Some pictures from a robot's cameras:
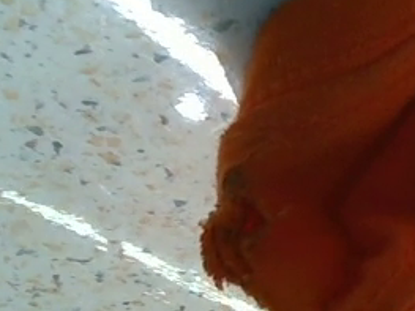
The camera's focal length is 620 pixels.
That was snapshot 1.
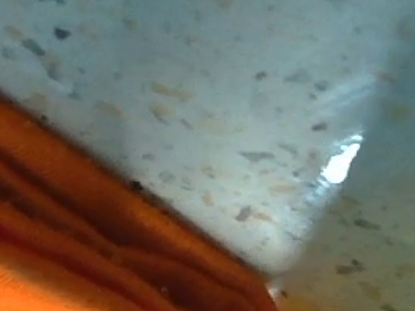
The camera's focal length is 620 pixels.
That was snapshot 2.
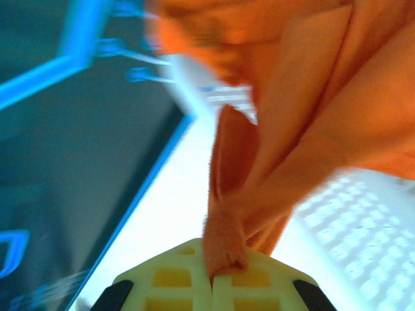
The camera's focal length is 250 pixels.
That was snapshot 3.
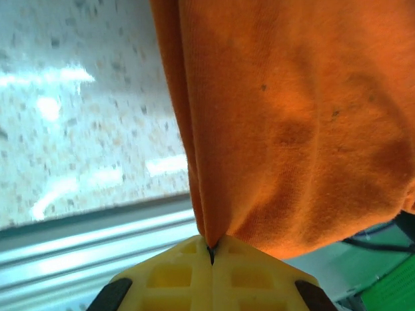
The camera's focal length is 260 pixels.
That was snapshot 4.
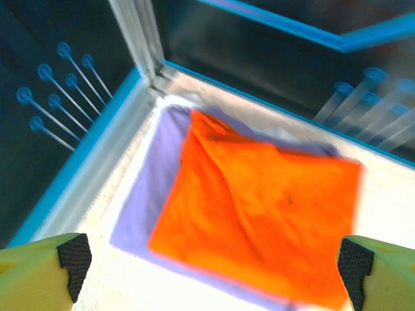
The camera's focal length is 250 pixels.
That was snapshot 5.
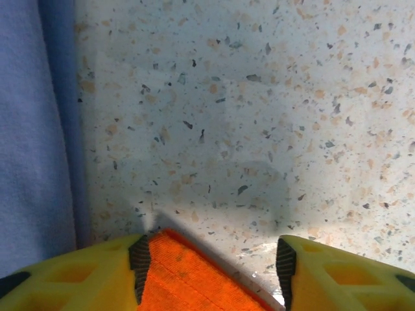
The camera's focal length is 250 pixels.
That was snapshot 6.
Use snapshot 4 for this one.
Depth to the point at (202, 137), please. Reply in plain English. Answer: Looks like 9cm.
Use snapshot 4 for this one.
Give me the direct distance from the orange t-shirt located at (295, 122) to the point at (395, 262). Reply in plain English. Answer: I get 76cm.
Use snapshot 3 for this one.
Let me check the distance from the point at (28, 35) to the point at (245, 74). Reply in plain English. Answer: About 16cm, straight-line.
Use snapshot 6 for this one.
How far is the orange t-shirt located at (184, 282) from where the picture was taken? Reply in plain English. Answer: Somewhere near 10cm.
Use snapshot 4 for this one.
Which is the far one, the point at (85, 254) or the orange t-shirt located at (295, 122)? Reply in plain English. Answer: The point at (85, 254) is farther.
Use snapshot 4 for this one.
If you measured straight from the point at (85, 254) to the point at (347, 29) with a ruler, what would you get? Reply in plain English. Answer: About 21cm apart.
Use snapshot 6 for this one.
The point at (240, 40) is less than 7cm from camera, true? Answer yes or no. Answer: No.
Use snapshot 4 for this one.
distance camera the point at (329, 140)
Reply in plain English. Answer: That's 13cm.
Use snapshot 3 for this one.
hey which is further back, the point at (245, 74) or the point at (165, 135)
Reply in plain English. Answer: The point at (165, 135) is more distant.
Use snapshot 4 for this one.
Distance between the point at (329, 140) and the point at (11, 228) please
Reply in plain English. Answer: About 19cm apart.
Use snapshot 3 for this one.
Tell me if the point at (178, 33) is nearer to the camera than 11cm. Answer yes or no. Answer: No.
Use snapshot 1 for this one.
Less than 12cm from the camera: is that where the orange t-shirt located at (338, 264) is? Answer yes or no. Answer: Yes.
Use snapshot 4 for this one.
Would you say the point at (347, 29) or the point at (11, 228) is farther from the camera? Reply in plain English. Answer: Farther: the point at (11, 228)
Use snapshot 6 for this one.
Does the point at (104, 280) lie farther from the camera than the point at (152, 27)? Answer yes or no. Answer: No.
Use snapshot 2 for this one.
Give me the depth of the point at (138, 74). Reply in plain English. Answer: 6cm, roughly.
